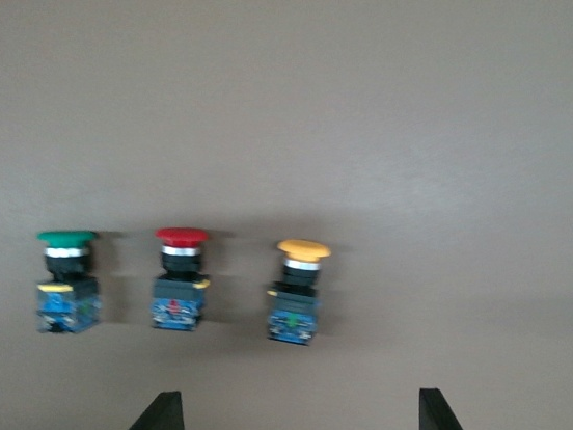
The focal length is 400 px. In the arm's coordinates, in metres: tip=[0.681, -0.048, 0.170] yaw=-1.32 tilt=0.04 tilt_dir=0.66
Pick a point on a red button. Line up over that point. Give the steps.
Red button: pixel (175, 236)
Spot straight below the gripper: (314, 313)
Offset right in the picture: about -0.104 m
Offset up in the picture: about 0.061 m
Picture right, in the arm's axes = (cos(yaw), sin(yaw)) = (cos(-1.32), sin(-1.32)) = (0.248, -0.969)
Picture up, in the arm's axes = (-sin(yaw), cos(yaw)) = (0.969, 0.248)
Move = offset right * picture right + offset up * picture up = -0.104 * (0.248, -0.969) + 0.061 * (0.969, 0.248) = (0.033, 0.116) m
Target = tip + move = (0.681, -0.048) + (0.033, 0.116) = (0.714, 0.068) m
Length of the move = sqrt(0.033^2 + 0.116^2) = 0.121 m
Lined up before moving (within 0.02 m)? 0.121 >= 0.02, so no
